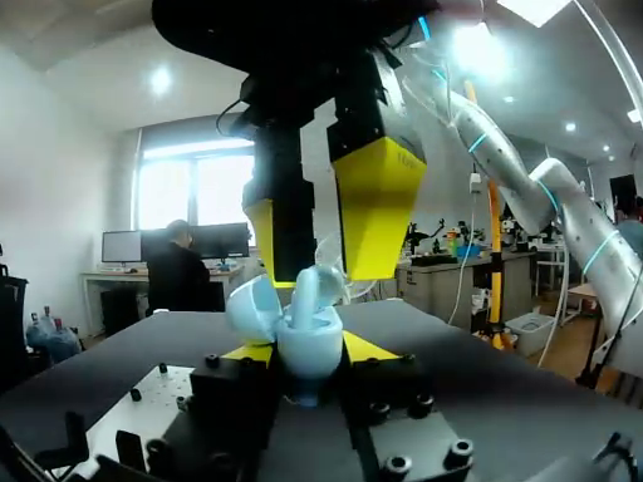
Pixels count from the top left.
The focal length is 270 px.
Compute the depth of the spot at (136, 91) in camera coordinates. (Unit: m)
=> Roughly 1.803 metres from the viewpoint.
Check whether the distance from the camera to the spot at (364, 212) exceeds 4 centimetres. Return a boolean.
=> true
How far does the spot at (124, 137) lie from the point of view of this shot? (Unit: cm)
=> 247.0 centimetres or so.
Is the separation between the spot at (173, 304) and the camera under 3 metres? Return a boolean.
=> true
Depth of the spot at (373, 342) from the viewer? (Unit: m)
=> Somewhere near 0.413 metres.
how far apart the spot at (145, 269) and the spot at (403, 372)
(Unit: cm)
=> That's roughly 270.8 centimetres.
